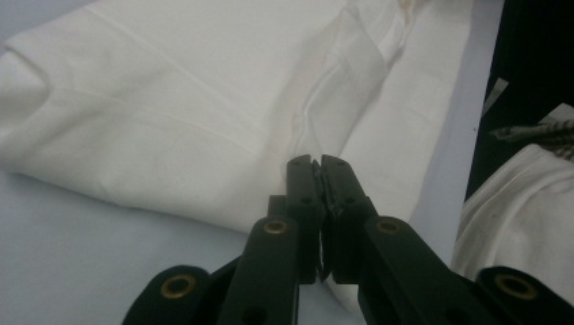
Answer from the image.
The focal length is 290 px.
Pick the farther one: the cloth at [169, 102] or the point at [530, 215]. Reply in plain English. Answer: The point at [530, 215] sits farther back.
If you measured from the camera, would the point at [53, 179] or the point at [307, 33] be closer? Reply in plain English. Answer: The point at [53, 179] is closest.
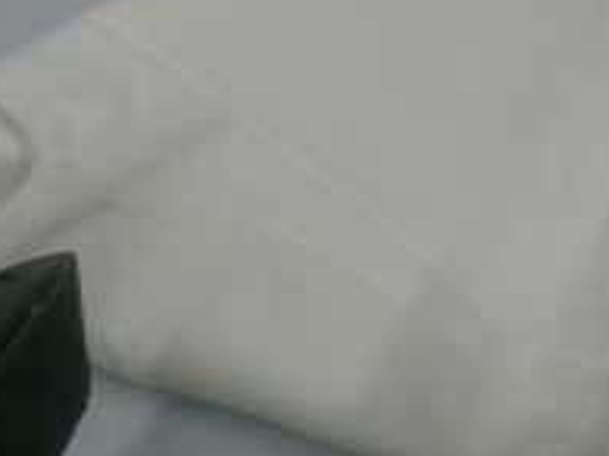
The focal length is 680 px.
Pick the farther one: the cloth at [445, 182] or the point at [326, 382]. Reply in plain English. Answer: The cloth at [445, 182] sits farther back.
If you measured from the camera, would the point at [329, 17] or the point at [476, 332] be closer? Reply in plain English. Answer: The point at [476, 332] is closest.
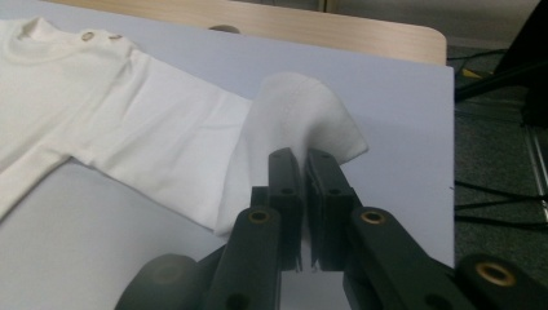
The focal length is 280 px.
Pick the farther one: the point at [217, 235] or the point at [27, 13]. Reply in plain English. Answer: The point at [27, 13] sits farther back.
If you measured from the camera, would the point at [131, 258] or the point at [233, 106] be closer? Reply in plain English. Answer: The point at [131, 258] is closest.
